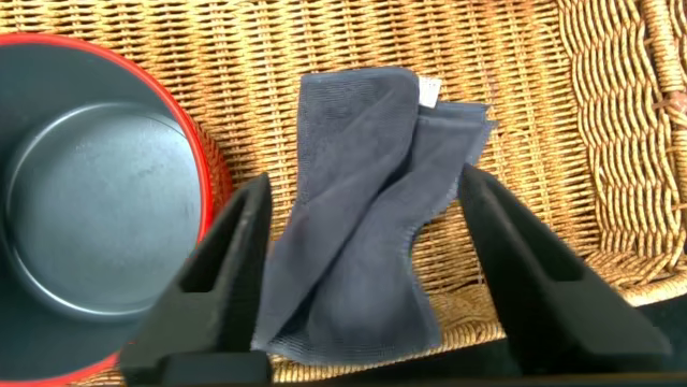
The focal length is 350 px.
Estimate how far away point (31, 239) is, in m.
0.201
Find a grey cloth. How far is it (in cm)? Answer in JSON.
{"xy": [365, 226], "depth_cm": 18.5}
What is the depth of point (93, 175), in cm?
20.4
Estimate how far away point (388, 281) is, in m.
0.175
